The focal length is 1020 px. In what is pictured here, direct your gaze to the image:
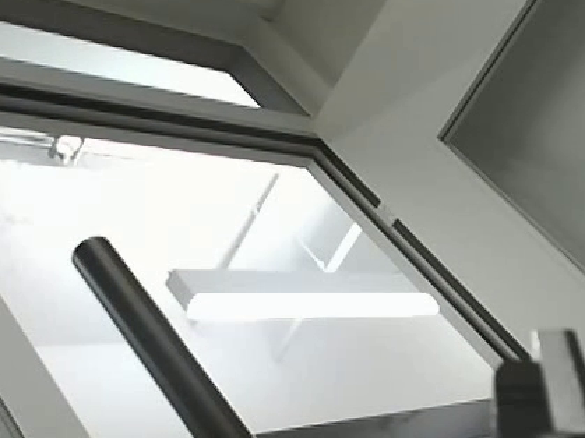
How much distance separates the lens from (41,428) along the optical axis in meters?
1.15

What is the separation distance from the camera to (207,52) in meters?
2.25

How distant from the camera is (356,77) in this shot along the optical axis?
7.218 ft

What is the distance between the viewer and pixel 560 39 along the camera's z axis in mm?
1910

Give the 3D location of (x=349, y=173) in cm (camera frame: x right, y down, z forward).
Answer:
(12.7, -9.7, 223.5)

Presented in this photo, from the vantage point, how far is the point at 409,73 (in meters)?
2.11

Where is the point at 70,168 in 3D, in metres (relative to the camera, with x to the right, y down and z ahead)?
(-0.382, -0.087, 1.903)

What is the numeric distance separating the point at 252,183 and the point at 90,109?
576 mm

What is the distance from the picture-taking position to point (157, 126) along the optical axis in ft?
6.30

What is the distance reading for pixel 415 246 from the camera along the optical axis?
6.852 feet

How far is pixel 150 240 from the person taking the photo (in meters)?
2.03

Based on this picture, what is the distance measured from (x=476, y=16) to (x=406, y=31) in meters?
0.17

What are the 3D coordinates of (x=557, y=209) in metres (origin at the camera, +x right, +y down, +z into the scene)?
(0.513, -0.019, 1.942)

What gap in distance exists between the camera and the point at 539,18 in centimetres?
193.5
